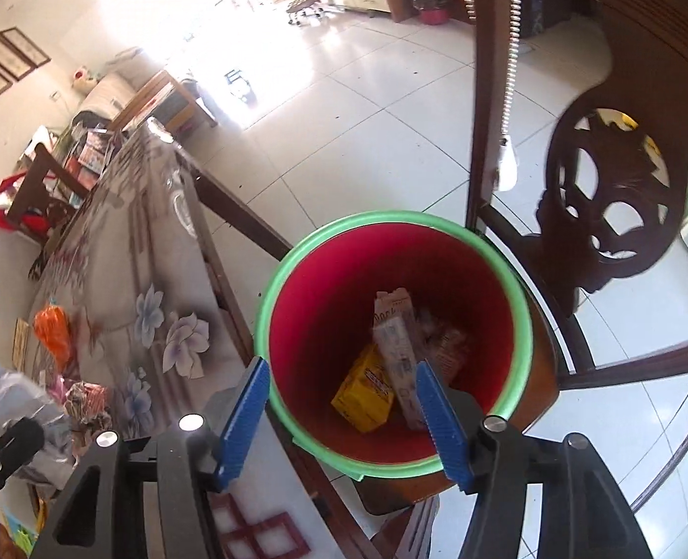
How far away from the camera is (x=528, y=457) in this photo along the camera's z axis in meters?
0.059

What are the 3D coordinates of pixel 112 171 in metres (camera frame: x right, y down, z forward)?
(-0.466, -0.223, 0.455)

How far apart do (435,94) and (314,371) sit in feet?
4.637

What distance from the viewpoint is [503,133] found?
1.102 feet

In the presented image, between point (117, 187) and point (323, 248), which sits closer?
point (323, 248)

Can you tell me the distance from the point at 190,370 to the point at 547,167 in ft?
1.319

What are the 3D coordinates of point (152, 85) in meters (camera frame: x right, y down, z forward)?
(-1.221, -1.263, 1.361)

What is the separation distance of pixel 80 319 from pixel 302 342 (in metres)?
0.344

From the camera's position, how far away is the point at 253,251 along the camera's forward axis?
4.042ft

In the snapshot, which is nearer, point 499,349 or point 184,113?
point 499,349

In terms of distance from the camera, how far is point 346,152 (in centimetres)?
125.2

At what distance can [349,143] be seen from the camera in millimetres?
1267

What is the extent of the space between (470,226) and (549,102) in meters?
1.166

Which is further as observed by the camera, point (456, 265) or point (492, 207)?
point (492, 207)

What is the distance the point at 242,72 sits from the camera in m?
2.029

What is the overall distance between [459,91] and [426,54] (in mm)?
450

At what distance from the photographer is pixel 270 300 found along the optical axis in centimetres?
28.7

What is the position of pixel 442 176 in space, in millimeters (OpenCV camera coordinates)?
(369, -389, 1053)

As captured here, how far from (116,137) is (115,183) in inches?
59.21

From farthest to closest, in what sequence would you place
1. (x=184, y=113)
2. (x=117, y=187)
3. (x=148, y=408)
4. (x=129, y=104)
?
(x=184, y=113) > (x=129, y=104) > (x=117, y=187) > (x=148, y=408)

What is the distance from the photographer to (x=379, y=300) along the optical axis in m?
0.421

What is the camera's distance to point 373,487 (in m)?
0.412

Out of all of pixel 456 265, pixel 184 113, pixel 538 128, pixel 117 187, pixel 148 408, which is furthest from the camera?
pixel 184 113
